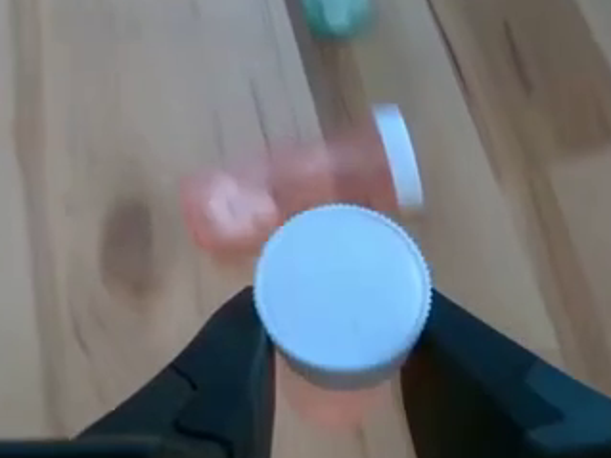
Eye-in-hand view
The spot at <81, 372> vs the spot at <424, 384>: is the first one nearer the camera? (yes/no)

No.

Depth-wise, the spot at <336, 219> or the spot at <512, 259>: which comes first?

The spot at <336, 219>.

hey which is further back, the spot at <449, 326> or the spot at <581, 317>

The spot at <581, 317>.

